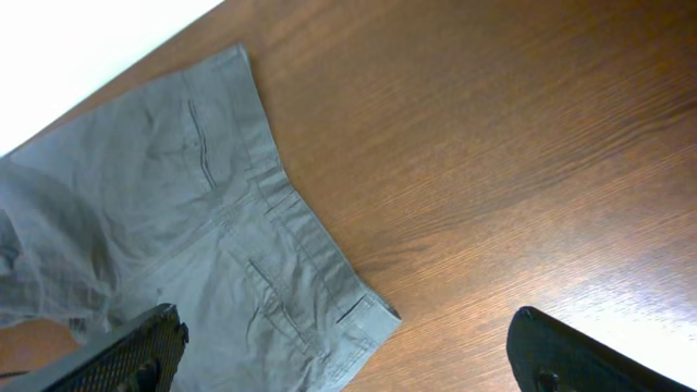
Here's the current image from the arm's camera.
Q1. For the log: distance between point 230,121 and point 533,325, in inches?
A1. Best guess: 18.0 in.

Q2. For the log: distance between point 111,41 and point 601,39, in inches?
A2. Best guess: 23.5 in.

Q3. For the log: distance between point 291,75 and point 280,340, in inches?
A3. Best guess: 13.2 in.

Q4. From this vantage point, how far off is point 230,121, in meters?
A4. Depth: 0.475 m.

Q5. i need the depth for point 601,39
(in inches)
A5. 14.8 in, roughly.

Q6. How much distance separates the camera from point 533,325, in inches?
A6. I'd say 3.3 in.

